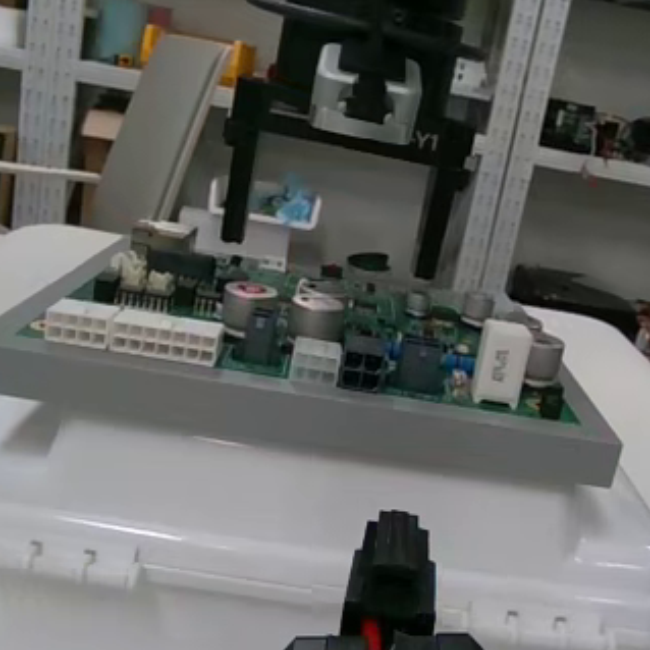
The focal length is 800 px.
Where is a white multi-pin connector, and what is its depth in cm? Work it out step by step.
Pixel: (72, 322)
Endpoints: (45, 317), (108, 327)
Span in the image = √((108 - 45)² + (327 - 317)²) = 64 px
Physical span ≈ 1.9 cm
Depth = focal length × physical span / span in the image = 800 × 1.9 / 64 = 23.8 cm
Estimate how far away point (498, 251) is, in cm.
279.5
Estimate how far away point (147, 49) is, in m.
2.484
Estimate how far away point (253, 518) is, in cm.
23.9
